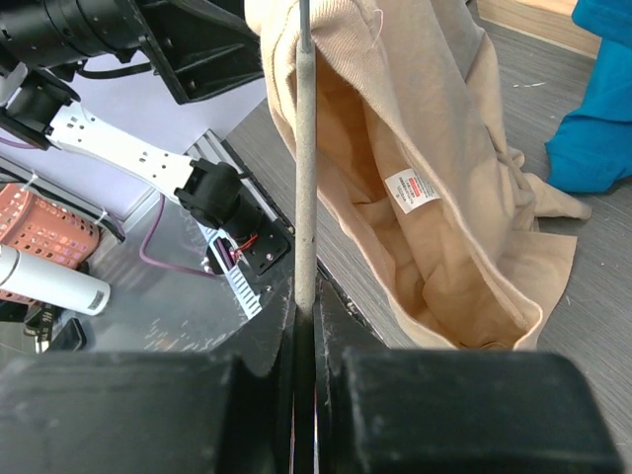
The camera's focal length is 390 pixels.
Q1. Does the camera see pixel 568,259 at a greater distance than pixel 212,261? Return a boolean.
A1. False

Q2. Need the closer of pixel 609,210 and pixel 143,157 to the camera.
A2. Pixel 609,210

Q3. How much distance lies between pixel 143,157 and pixel 568,259, point to point?
A3. 53 cm

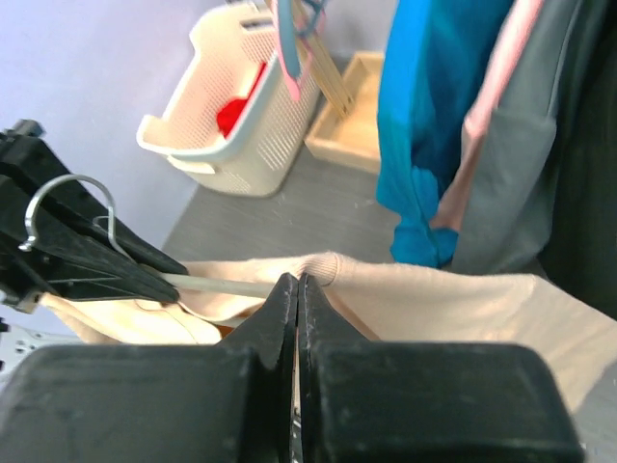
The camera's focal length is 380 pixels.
Q4. Does the camera see pixel 140,92 at a greater distance than pixel 571,217? Return a boolean.
A4. True

Q5. Need the closer of pixel 51,237 and pixel 200,387 to the camera.
A5. Pixel 200,387

Q6. How much distance lies between pixel 200,387 and pixel 578,258, point to point?
A6. 35 cm

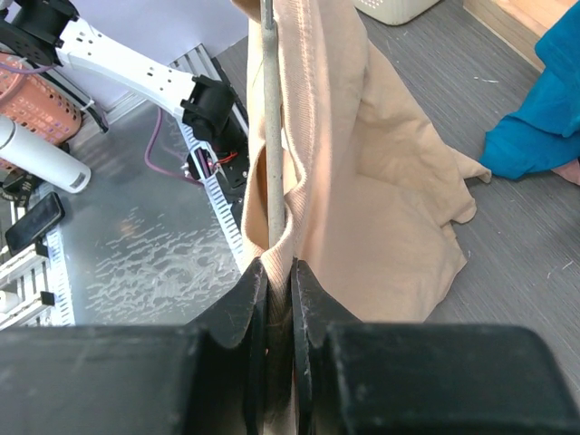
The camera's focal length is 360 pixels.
Q7. Does the camera see pixel 421,278 at a greater distance than pixel 420,72? Return a boolean.
A7. False

Q8. Need the closer of pixel 289,384 and pixel 157,246 to the camera.
A8. Pixel 289,384

Q9. How much distance lies between pixel 296,264 and pixel 420,72, point to point?
A9. 61 cm

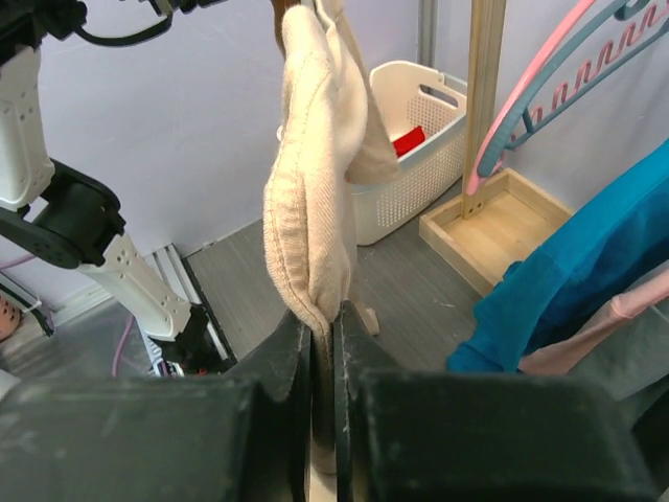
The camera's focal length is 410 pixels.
Q10. Does the camera see pixel 169,143 at a greater distance than pixel 155,42? Return a boolean.
A10. True

Q11. Need the closer of pixel 275,363 and pixel 283,233 to the camera.
A11. Pixel 275,363

Q12. How much distance lies between pixel 645,185 and pixel 283,233, point to point?
A12. 30 cm

